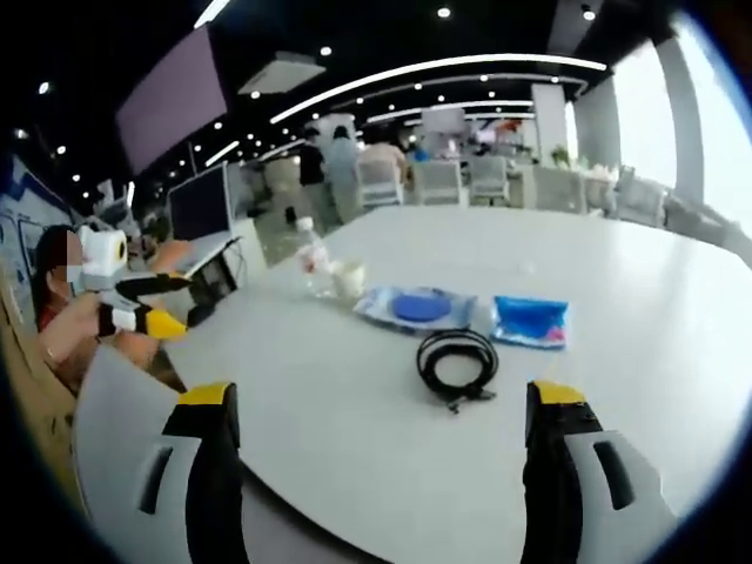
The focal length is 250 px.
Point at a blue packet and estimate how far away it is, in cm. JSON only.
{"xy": [525, 322], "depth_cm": 34.2}
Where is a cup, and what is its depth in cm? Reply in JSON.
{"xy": [348, 294], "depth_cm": 48.2}
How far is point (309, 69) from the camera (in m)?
2.355
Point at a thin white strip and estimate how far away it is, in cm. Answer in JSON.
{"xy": [341, 91], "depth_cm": 368.2}
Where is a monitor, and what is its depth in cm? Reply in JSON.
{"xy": [200, 202], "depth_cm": 65.6}
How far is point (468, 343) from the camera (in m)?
0.351
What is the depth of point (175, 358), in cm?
39.5
